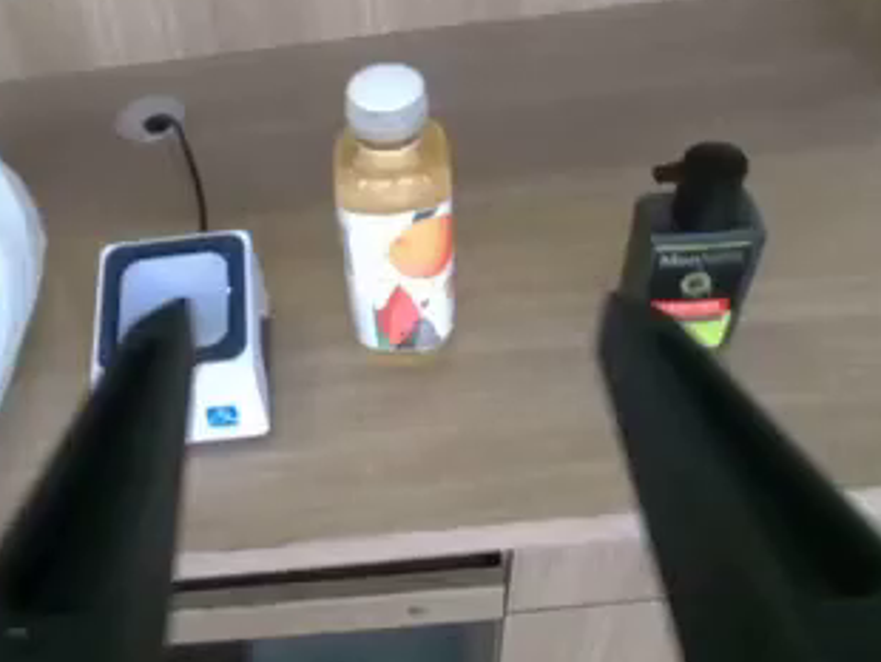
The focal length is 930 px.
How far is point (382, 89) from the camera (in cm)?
46.0
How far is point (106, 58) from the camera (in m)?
0.80
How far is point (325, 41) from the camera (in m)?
0.80
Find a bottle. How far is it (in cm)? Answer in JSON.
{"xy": [393, 177], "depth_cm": 47.0}
